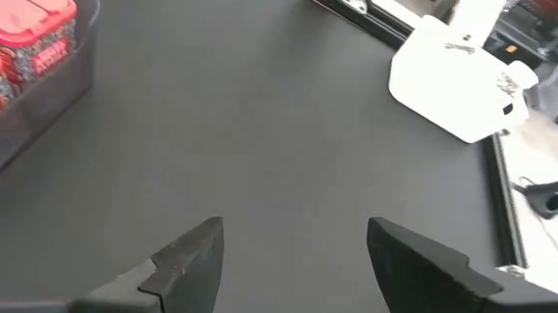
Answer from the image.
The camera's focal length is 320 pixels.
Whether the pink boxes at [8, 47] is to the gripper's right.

nope

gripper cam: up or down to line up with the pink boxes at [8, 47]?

up

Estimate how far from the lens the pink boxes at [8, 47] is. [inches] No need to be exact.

around 8in

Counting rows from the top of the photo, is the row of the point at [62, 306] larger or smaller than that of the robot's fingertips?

larger

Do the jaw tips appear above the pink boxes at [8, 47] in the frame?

nope

